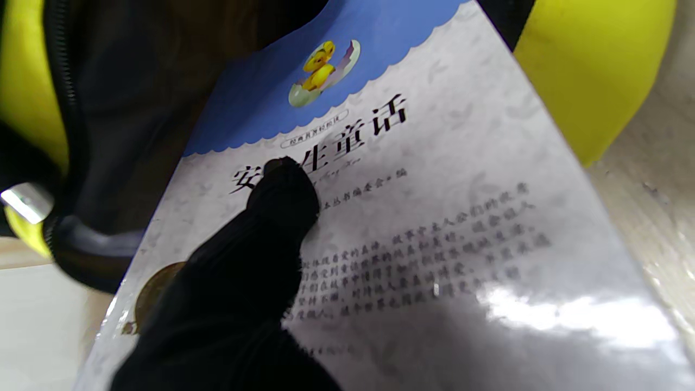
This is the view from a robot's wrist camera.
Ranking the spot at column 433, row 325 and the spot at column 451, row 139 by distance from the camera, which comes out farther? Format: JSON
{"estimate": "spot at column 451, row 139"}
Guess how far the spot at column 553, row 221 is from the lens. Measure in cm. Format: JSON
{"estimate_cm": 6.5}
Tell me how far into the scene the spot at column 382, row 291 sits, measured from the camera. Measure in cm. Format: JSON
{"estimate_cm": 7.8}
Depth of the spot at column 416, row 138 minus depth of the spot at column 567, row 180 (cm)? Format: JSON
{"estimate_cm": 2.9}
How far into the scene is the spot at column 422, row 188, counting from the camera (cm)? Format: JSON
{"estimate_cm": 8.6}
